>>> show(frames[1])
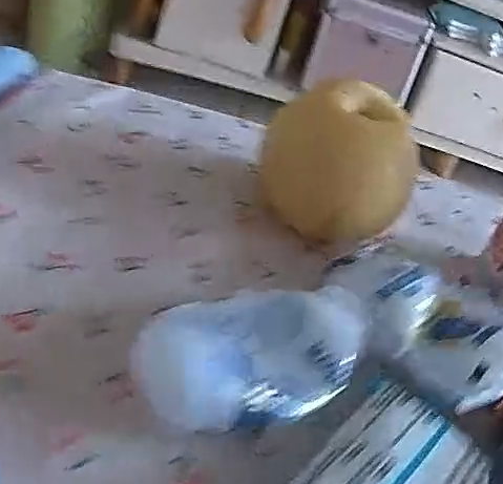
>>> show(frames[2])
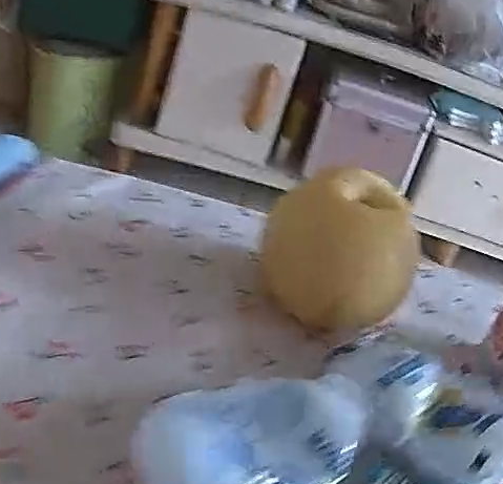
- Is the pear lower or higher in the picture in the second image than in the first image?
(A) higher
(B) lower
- B
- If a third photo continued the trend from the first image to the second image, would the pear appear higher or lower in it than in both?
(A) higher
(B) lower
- B
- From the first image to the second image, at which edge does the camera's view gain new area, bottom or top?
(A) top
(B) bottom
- A
